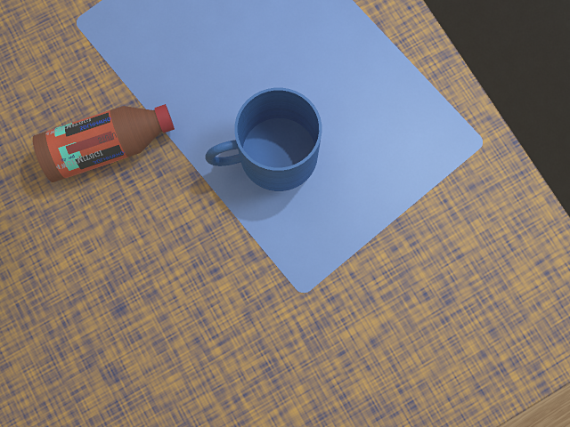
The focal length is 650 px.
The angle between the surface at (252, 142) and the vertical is 90°.
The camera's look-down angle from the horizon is 78°.
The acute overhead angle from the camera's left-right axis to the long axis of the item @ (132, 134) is 20°.
